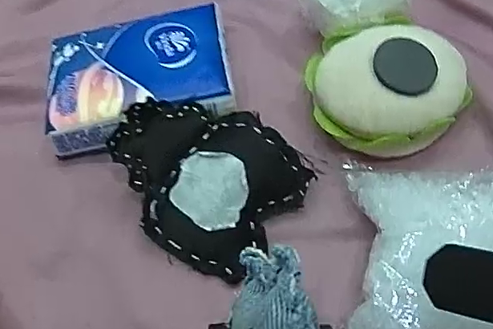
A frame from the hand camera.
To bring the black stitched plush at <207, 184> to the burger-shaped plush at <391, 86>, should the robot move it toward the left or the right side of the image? right
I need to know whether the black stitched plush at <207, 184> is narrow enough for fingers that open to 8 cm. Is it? yes
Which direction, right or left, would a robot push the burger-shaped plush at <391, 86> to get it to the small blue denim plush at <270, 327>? left
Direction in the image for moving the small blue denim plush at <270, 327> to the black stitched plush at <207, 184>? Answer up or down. up
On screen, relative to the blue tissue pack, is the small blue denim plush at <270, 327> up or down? down
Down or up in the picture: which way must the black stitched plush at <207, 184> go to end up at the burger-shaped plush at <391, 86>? up
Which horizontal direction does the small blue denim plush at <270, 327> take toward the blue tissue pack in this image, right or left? left
